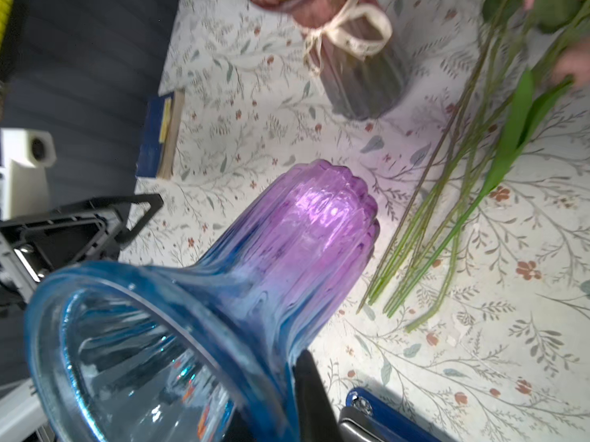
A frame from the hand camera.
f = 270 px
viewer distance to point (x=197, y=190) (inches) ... 21.1
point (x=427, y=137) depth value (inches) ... 13.1
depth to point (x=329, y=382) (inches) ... 14.6
